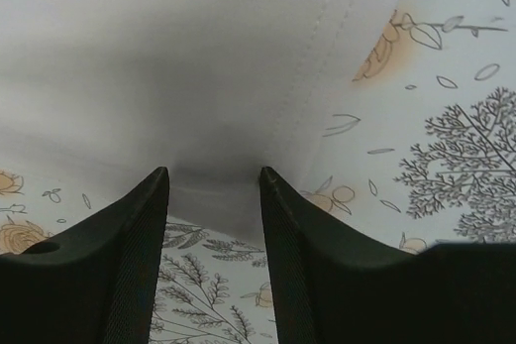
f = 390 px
The white fabric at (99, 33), relative to the gripper: left side or right side? Answer: left
Forward distance along the tool axis, fingertips to the white fabric? Answer: 0.027 m
